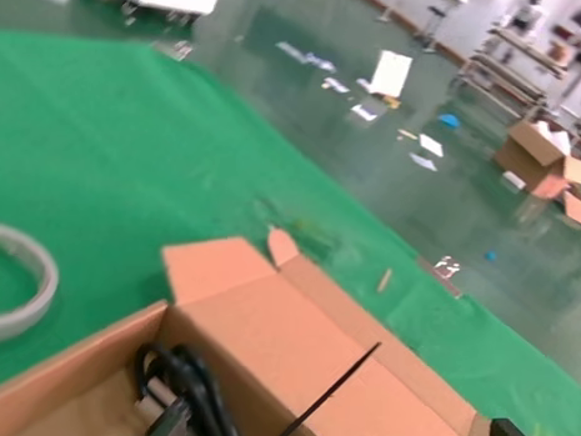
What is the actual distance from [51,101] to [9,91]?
0.039 meters

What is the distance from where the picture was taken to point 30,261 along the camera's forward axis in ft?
1.171

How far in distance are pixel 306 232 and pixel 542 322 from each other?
2.370 meters

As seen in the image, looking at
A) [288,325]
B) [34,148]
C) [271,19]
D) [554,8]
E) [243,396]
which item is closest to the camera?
[243,396]

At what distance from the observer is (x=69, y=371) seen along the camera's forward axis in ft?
0.898

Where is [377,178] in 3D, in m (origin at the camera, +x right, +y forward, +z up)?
(0.501, 2.793, 0.227)

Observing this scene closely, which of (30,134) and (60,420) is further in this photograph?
(30,134)

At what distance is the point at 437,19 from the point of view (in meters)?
6.703

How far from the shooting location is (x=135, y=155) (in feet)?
1.728

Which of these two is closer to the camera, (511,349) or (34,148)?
(34,148)

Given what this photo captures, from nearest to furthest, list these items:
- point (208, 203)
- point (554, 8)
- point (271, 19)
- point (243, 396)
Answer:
1. point (243, 396)
2. point (208, 203)
3. point (271, 19)
4. point (554, 8)

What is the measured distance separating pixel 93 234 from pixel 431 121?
4.084 meters

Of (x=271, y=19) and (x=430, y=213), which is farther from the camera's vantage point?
(x=271, y=19)

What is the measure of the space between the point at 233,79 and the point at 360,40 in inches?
107.77

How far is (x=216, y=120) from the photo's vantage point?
0.676 meters

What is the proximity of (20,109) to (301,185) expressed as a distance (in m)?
0.328

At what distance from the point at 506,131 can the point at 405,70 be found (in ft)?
7.056

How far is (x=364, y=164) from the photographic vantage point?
2847 millimetres

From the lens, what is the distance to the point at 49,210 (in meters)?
0.410

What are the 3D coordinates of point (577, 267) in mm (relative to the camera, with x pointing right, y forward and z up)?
(2013, 3323, -350)

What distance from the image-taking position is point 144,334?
0.323 m

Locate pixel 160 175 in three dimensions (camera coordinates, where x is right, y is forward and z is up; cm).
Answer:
(-13.6, 52.1, 4.4)

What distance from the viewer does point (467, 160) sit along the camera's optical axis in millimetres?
3886
